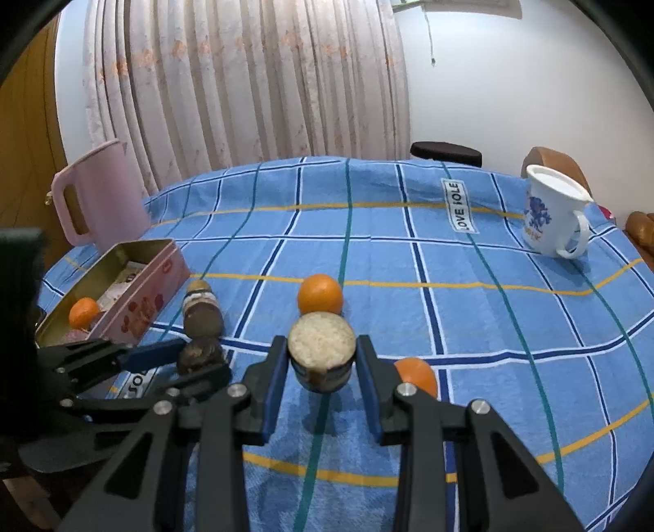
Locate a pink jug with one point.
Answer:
(101, 192)

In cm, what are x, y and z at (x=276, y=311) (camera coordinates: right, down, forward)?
(-3.6, 2.6, 20.6)

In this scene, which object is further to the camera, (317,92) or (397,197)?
(317,92)

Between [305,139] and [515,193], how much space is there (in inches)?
49.64

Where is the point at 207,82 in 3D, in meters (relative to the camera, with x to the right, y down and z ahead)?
(-0.521, -0.926, 0.808)

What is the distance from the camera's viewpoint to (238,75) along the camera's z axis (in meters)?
0.884

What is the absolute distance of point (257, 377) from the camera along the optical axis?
8.6 centimetres

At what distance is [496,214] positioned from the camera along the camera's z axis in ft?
0.930

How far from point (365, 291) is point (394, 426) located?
0.497 ft

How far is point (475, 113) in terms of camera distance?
1565 millimetres

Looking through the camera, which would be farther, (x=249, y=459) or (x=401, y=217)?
(x=401, y=217)

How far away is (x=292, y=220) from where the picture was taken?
0.335 meters

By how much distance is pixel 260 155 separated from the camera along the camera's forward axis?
1188mm

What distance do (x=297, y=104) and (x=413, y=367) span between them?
1458 millimetres

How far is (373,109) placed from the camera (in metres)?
1.647

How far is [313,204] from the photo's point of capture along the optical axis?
35.2 cm

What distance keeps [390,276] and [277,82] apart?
1.394 metres

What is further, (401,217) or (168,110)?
(168,110)
